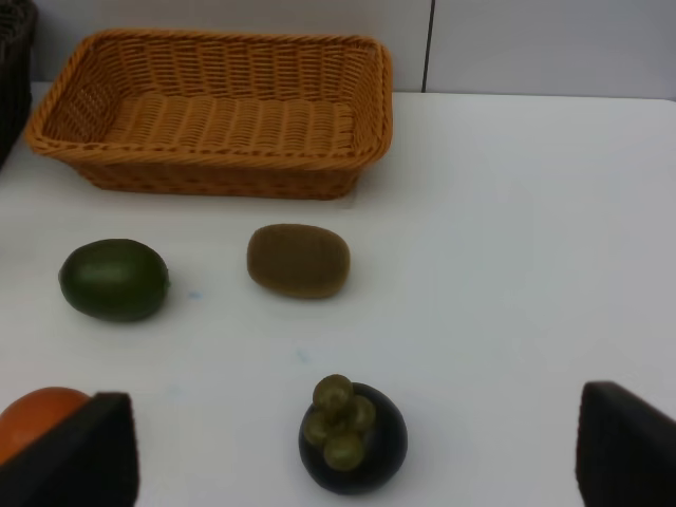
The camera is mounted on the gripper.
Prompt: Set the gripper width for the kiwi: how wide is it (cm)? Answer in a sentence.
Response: A gripper closing on the kiwi needs an opening of about 7.5 cm.

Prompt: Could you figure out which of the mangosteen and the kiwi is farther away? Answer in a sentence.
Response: Of the mangosteen and the kiwi, the one with the larger depth is the kiwi.

